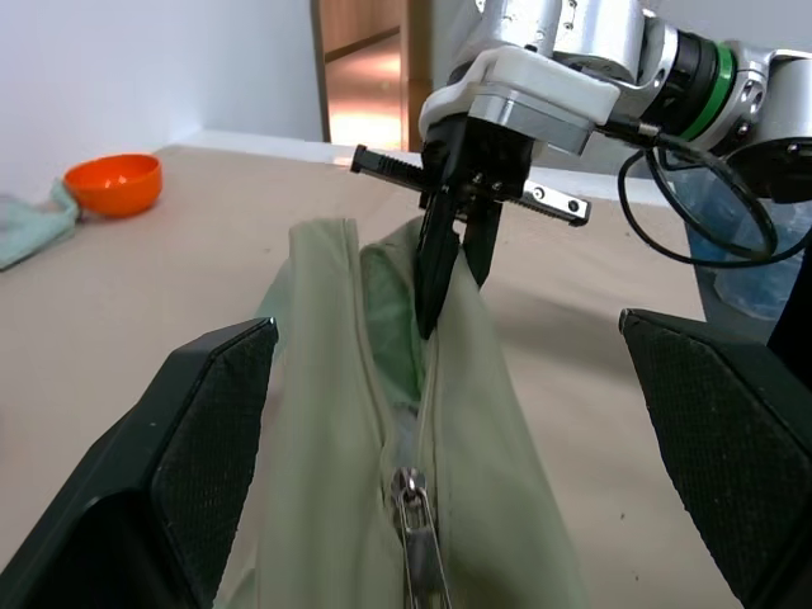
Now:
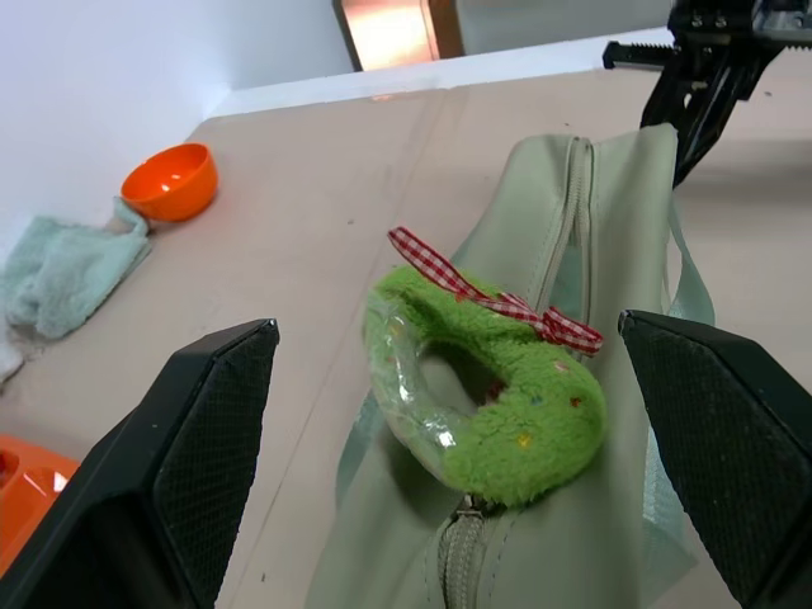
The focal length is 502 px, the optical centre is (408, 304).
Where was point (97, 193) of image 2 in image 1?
[40, 174]
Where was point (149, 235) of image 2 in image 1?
[77, 221]
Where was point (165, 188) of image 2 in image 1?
[107, 184]
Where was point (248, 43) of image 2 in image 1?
[229, 94]
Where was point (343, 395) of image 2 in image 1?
hidden
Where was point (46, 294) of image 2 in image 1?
out of view
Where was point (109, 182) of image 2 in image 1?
[56, 168]
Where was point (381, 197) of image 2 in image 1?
hidden
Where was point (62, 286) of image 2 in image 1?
out of view
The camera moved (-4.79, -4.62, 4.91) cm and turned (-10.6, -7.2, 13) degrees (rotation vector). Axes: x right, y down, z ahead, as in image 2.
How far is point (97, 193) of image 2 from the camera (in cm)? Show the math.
Match in image 1: (40, 174)
Lens distortion: too large to triangulate
Depth by eye: about 59.9 cm
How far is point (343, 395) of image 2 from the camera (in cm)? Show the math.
Match in image 1: hidden, so can't triangulate
Depth by eye: about 33.9 cm
